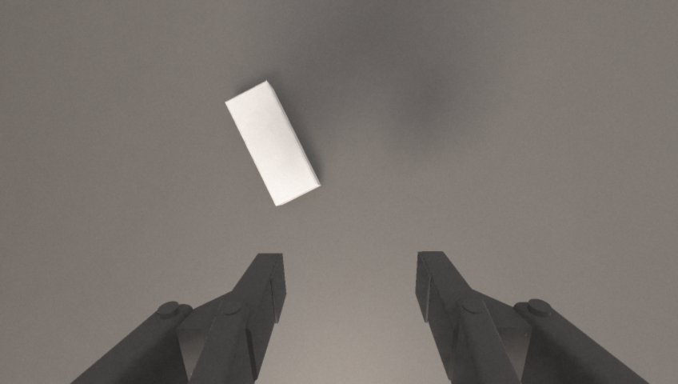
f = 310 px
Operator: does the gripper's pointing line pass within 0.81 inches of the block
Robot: no
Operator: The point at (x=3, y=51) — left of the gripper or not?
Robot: yes
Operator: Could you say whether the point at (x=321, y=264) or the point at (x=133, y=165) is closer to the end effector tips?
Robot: the point at (x=321, y=264)
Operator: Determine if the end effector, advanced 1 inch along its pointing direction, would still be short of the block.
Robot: yes
